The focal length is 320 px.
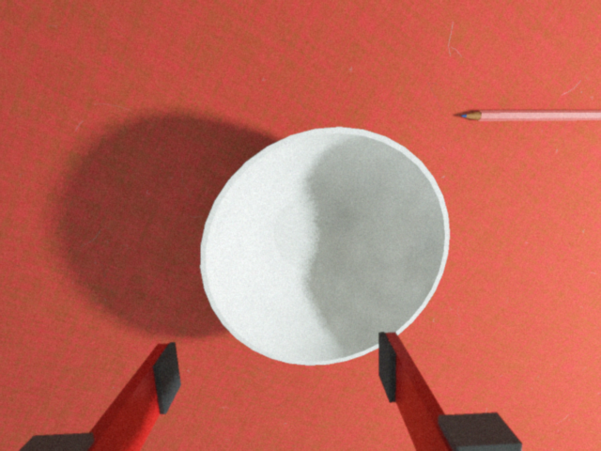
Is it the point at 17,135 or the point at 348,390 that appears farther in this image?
the point at 348,390

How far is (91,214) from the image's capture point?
0.712 feet

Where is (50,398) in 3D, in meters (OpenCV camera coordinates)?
(-0.202, 0.140, 0.254)

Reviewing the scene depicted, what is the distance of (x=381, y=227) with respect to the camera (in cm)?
24.5

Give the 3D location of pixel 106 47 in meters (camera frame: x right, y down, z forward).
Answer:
(-0.116, -0.107, 0.189)

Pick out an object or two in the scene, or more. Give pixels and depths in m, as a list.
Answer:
- bowl (324, 245): 0.251 m
- pencil (534, 116): 0.244 m

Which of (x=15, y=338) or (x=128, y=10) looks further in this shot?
(x=15, y=338)

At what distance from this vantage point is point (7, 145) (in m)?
0.196

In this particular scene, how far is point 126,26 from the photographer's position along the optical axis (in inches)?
7.40

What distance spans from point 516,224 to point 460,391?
18.7cm

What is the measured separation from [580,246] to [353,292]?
23.5cm

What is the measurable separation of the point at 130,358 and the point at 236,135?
198mm

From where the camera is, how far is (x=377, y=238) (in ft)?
0.817

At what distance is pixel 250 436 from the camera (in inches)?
11.96

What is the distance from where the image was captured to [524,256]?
295mm

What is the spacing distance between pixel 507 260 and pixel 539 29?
188 mm

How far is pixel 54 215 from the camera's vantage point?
0.213 meters
